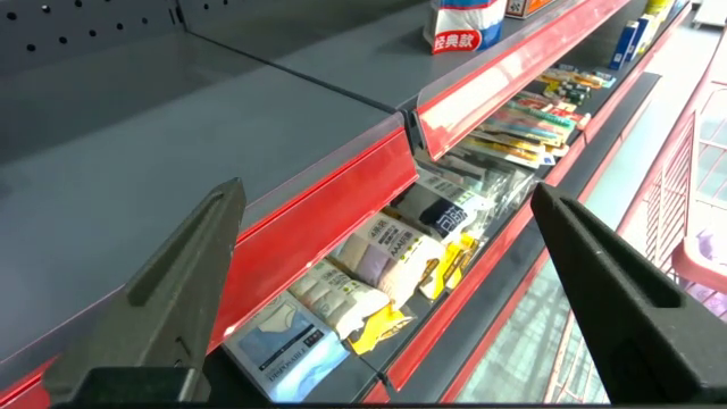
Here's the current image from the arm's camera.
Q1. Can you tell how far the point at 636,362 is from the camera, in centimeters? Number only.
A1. 8.1

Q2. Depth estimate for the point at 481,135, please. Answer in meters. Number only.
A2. 0.937

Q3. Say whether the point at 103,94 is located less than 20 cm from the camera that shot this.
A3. nope

